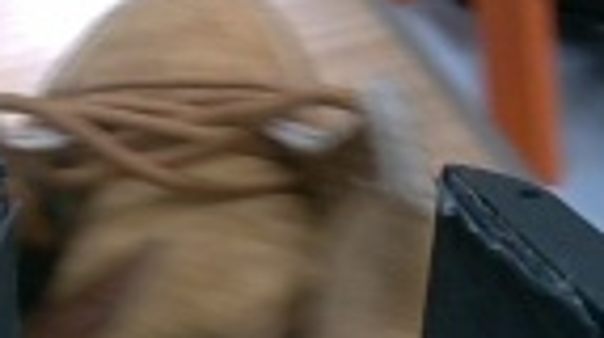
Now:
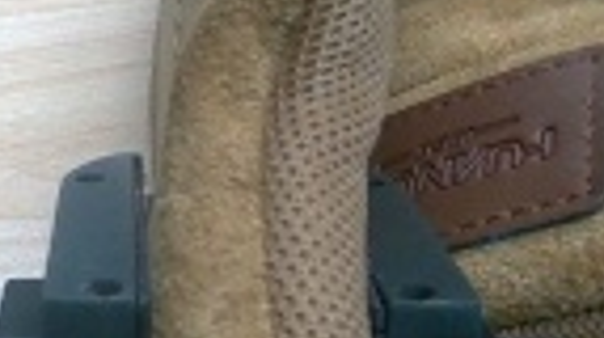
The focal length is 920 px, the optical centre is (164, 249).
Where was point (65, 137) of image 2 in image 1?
out of view
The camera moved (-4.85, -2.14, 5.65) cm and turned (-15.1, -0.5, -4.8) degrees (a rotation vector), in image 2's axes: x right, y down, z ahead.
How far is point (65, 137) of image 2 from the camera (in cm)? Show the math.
Match in image 1: out of view, so can't triangulate
Estimated depth ≈ 23.1 cm
